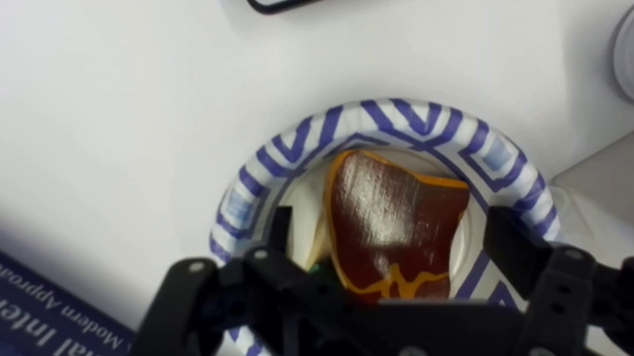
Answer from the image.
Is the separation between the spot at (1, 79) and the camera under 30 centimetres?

Yes.

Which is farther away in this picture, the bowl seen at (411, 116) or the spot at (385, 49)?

The spot at (385, 49).

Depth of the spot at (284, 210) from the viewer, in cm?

14.8 centimetres.

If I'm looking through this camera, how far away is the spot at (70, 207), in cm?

18.0 centimetres.

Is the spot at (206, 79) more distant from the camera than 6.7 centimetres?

Yes.

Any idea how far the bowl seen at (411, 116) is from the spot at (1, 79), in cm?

17.7 centimetres.

